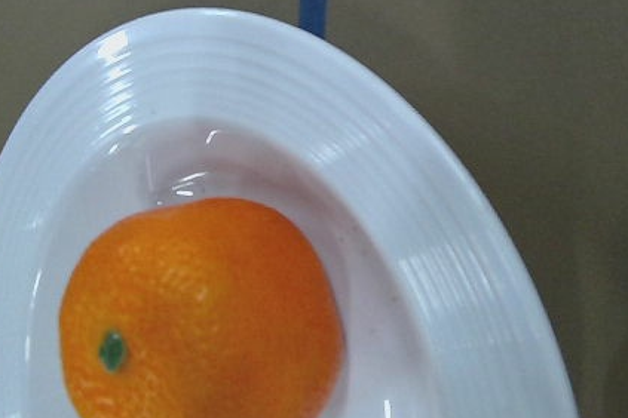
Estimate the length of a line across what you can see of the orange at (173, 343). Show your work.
True size ≈ 7.1 cm
Edge pixels: (63, 367), (336, 310)
Size in pixels = √((336 − 63)² + (367 − 310)²) = 279 px
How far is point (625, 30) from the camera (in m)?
0.154
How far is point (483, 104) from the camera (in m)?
0.173
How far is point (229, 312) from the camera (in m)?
0.157
